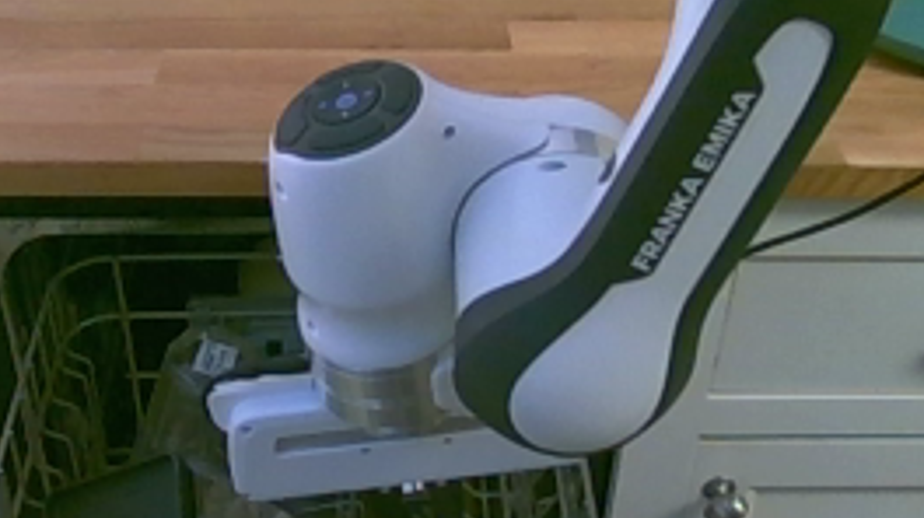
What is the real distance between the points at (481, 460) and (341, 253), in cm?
19.0
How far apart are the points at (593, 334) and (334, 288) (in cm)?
13.7
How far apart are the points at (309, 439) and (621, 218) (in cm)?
27.5
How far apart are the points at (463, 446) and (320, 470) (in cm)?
8.0
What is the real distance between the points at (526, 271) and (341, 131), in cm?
10.4
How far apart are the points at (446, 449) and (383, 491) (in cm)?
5.6
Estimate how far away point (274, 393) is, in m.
0.743
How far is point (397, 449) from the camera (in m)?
0.757
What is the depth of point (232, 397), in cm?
74.7
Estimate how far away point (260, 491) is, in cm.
78.0
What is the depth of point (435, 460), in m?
0.763
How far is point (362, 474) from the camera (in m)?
0.771
